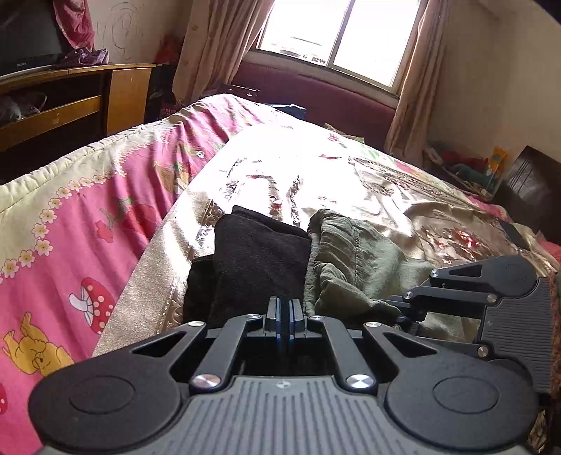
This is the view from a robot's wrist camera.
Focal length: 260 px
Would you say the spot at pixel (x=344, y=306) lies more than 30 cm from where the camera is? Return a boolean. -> false
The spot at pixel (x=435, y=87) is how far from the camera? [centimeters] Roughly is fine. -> 172 cm
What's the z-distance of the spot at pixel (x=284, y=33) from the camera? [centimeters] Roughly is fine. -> 187 cm
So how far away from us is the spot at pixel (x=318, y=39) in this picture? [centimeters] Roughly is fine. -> 190 cm
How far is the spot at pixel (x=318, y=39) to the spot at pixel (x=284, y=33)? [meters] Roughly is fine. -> 0.32 m
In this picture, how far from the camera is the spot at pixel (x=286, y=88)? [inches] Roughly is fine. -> 75 in
